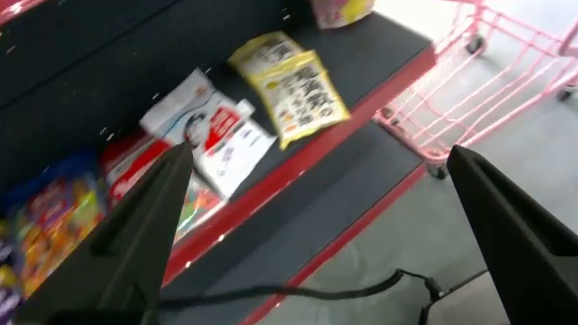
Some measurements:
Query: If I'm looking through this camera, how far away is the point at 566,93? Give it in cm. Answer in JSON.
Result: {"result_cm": 110.2}
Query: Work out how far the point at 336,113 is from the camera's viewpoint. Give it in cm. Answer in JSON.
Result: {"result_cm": 58.8}
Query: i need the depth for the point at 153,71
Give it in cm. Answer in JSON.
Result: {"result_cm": 65.8}
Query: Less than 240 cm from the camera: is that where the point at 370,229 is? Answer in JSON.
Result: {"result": true}
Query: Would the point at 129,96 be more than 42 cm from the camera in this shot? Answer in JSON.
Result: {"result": true}
